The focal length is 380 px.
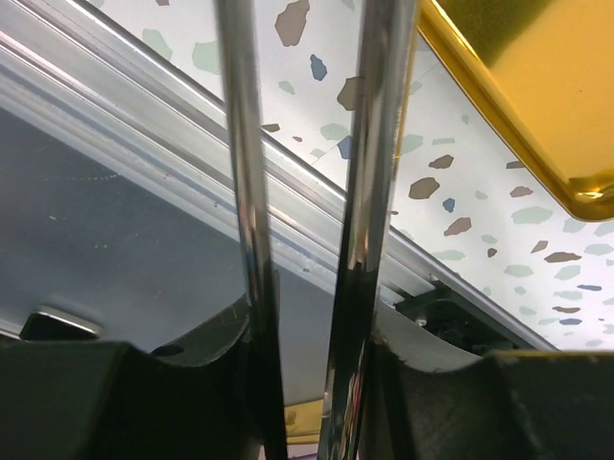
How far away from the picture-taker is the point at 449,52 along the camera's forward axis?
147 millimetres

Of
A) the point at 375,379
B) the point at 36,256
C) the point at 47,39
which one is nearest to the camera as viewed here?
the point at 375,379

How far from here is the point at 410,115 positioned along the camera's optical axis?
178 millimetres

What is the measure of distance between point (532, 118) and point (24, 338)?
0.61 metres

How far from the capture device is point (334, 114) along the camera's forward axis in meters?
0.18

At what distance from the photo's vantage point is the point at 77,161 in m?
0.23

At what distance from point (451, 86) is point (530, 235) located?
0.12m

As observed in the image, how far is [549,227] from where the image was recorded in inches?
8.79

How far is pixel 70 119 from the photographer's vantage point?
205mm

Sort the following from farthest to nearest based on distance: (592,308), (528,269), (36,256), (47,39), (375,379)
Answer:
(36,256), (592,308), (528,269), (47,39), (375,379)

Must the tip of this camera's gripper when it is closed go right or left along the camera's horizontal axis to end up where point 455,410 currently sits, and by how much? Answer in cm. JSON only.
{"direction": "right", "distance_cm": 1.7}

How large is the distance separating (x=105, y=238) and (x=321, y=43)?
231 millimetres

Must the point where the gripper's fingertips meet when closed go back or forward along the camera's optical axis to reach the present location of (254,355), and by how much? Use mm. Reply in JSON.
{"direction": "back", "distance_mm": 62}

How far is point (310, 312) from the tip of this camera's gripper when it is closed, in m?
0.20

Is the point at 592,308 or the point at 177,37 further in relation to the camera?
the point at 592,308

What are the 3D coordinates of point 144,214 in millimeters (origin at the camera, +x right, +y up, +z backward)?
(-119, 15, -262)

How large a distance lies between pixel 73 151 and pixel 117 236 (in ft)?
0.27

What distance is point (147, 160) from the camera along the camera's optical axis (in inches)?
8.75

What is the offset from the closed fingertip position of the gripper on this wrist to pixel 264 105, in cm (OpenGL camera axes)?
(-2.3, 8.2, -3.7)

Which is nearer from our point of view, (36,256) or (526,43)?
(526,43)

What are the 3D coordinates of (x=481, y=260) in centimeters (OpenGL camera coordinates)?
(11.4, -1.7, -25.8)

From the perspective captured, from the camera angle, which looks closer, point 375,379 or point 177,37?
point 375,379

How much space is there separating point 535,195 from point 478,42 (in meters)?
0.10

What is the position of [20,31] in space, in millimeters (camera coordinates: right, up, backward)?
(-134, 93, -171)

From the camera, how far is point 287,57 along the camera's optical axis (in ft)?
0.54

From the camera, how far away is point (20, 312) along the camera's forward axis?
1.467 feet

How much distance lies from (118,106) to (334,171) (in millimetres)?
119
